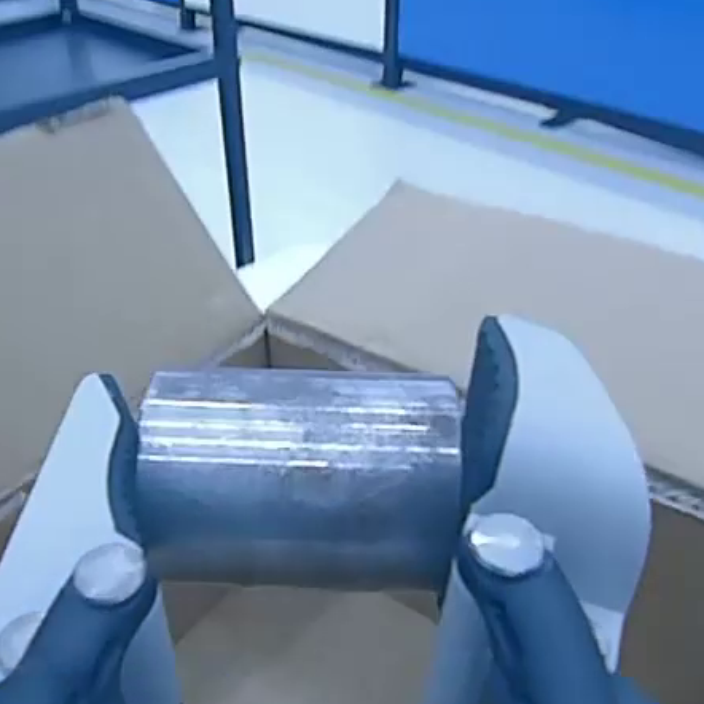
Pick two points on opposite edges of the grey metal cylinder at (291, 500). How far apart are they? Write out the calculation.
True size ≈ 3.3 cm
Endpoints: (288, 586), (296, 369)
Apparent size = sqrt((296 - 288)^2 + (586 - 369)^2) = 217 px
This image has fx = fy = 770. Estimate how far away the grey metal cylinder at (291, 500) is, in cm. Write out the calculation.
Depth = focal length * true size / apparent size = 770 * 3.3 / 217 = 11.7 cm
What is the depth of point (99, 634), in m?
0.083
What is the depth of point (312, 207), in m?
2.184
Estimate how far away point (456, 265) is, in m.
0.384
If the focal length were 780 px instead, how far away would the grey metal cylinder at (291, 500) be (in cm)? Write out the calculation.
Depth = focal length * true size / apparent size = 780 * 3.3 / 217 = 11.9 cm
